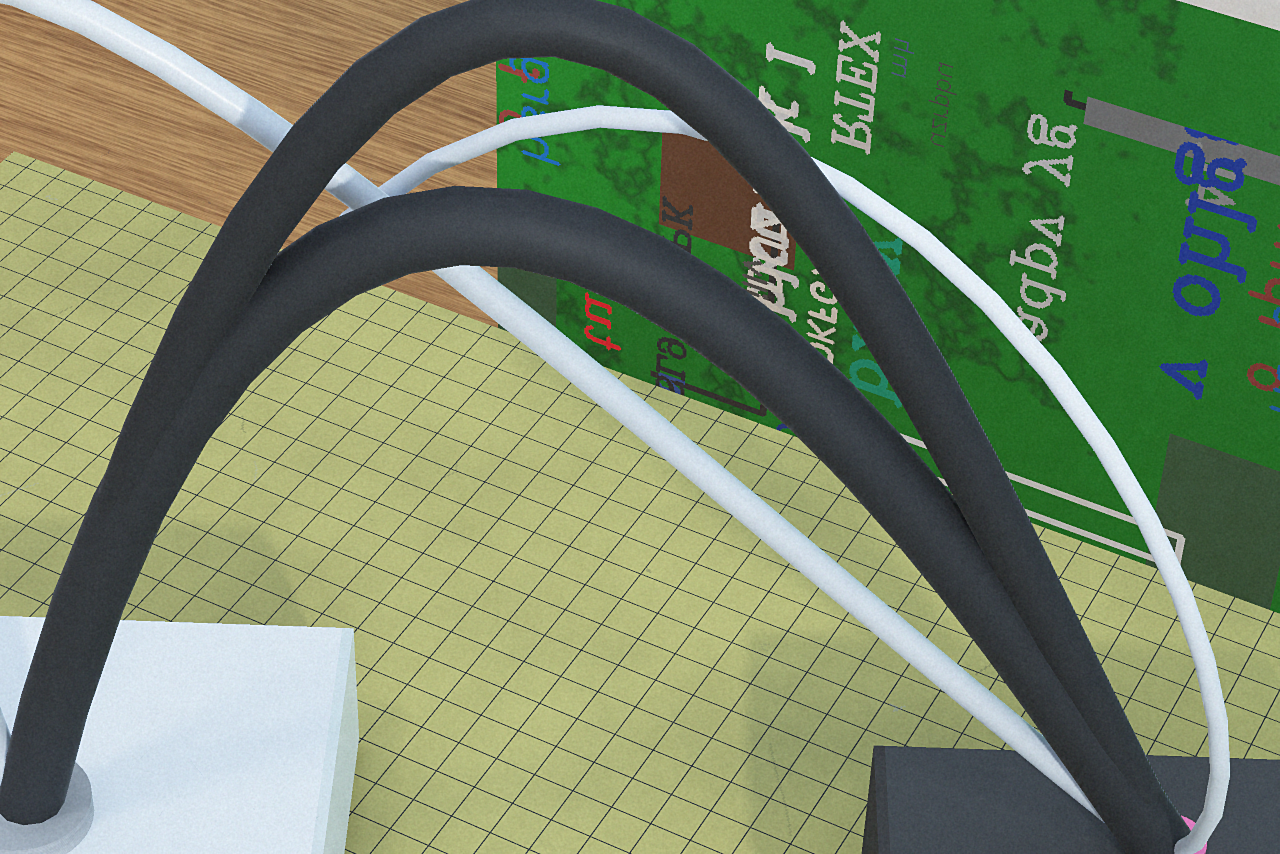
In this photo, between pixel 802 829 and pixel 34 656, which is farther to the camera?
pixel 802 829

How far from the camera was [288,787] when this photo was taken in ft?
1.903

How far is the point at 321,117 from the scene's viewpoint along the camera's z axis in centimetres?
44.7

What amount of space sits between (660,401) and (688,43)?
28.8 cm

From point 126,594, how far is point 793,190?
0.482 feet

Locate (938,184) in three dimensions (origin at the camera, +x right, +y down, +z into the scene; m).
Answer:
(0.099, -0.081, 1.004)

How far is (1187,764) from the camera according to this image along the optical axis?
0.591m

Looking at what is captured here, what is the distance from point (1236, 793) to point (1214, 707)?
8.4 centimetres

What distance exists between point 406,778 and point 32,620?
0.276ft

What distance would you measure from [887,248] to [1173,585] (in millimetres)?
550

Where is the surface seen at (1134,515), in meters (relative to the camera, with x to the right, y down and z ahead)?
(0.079, 0.014, 0.481)

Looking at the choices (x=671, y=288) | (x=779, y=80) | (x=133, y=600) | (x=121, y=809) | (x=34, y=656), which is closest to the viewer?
(x=671, y=288)

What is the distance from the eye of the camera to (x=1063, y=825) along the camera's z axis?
0.578 m

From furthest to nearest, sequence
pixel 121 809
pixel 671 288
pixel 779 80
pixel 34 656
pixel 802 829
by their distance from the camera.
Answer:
pixel 779 80
pixel 802 829
pixel 121 809
pixel 34 656
pixel 671 288

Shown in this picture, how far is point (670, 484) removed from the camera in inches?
27.65

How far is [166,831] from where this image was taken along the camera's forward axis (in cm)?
57.1

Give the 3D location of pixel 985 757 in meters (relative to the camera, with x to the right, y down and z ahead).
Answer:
(0.068, 0.065, 0.591)

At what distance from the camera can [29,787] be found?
55.7 cm

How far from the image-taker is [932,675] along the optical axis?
0.542 metres

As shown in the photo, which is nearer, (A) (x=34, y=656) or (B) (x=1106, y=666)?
(A) (x=34, y=656)

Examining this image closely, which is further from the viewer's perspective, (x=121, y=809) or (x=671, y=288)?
(x=121, y=809)

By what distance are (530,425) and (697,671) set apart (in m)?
0.089

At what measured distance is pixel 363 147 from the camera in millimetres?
1895
